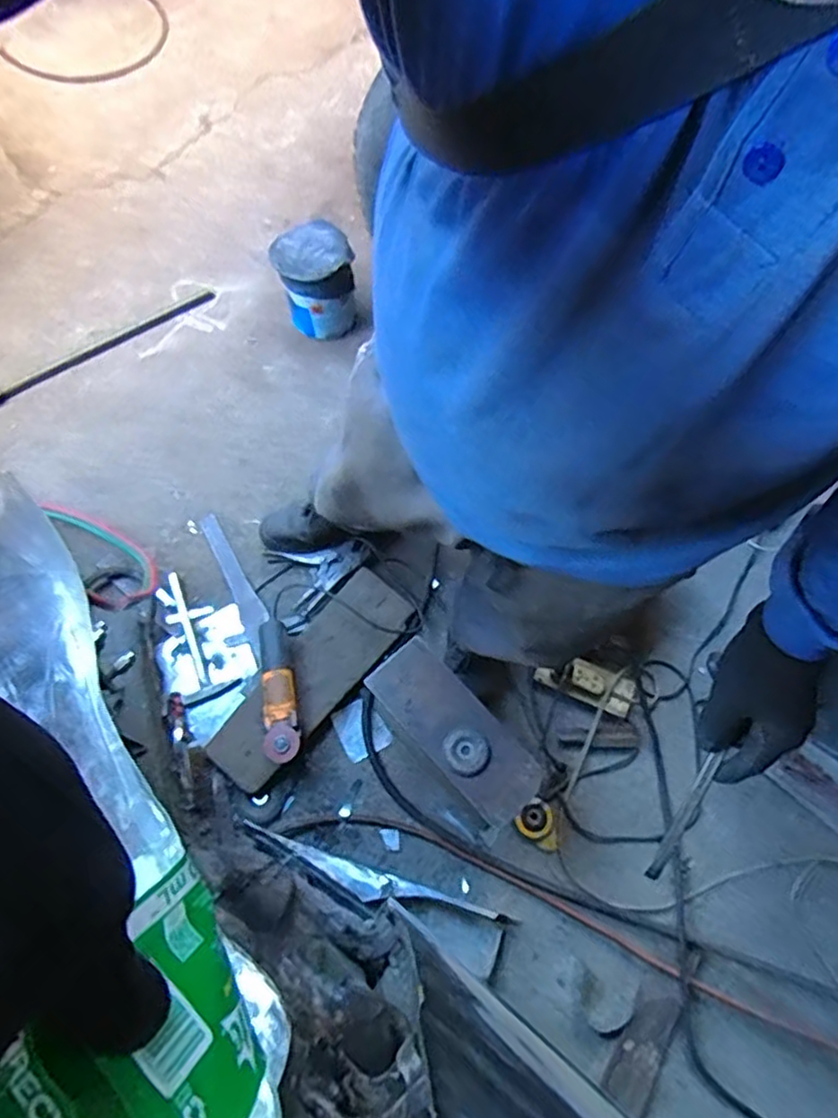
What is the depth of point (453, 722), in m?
1.083
